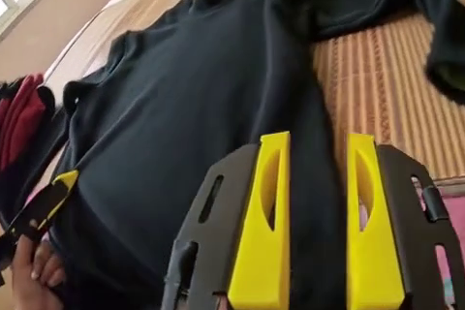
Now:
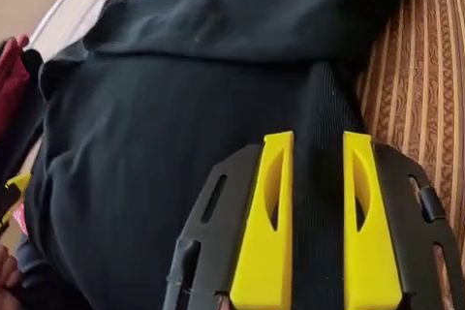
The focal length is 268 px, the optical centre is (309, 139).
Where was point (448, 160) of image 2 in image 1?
[369, 73]
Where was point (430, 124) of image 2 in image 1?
[356, 59]
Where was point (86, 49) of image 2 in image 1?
[102, 73]
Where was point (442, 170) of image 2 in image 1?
[366, 79]
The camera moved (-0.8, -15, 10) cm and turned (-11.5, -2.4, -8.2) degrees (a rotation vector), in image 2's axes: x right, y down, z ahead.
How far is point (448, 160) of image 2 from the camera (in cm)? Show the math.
Match in image 1: (369, 73)
Lens distortion: too large to triangulate
Depth ~ 20.2 cm
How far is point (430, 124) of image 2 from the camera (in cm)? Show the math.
Match in image 1: (356, 59)
Lens distortion: too large to triangulate
Depth ~ 21.8 cm
